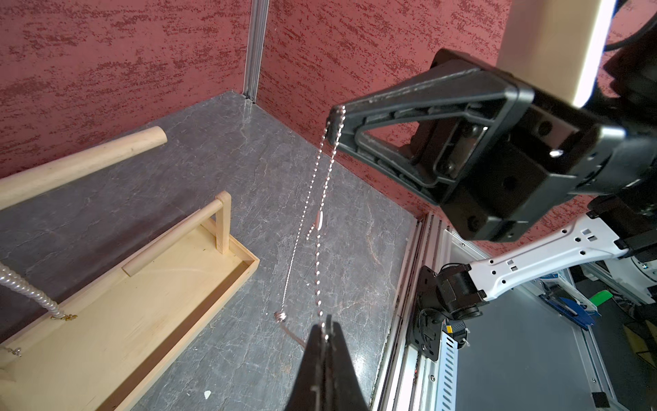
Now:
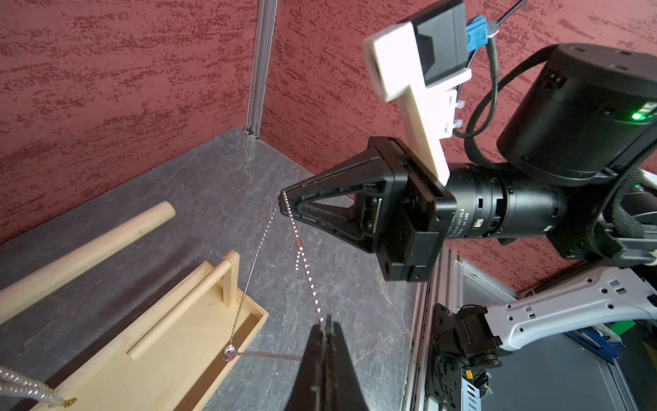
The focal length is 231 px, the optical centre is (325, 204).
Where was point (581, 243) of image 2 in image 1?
moved
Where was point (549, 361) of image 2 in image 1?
[526, 323]
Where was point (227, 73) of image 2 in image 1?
[223, 29]
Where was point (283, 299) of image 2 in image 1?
[274, 251]
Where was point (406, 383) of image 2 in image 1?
[389, 333]
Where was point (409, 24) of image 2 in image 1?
moved
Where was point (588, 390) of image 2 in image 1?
[560, 350]
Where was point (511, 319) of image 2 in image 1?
[494, 272]
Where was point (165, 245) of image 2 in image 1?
[160, 194]
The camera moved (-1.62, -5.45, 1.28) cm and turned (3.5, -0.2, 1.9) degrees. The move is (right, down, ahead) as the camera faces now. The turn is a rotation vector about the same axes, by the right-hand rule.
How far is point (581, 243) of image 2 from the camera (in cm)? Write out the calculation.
Match in image 1: it moved, so can't triangulate
Depth by eye ≈ 16.6 cm
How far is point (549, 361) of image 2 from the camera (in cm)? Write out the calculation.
Match in image 1: (526, 323)
Lens distortion: small, but non-square pixels can throw off triangulation
Depth by eye ≈ 58.9 cm
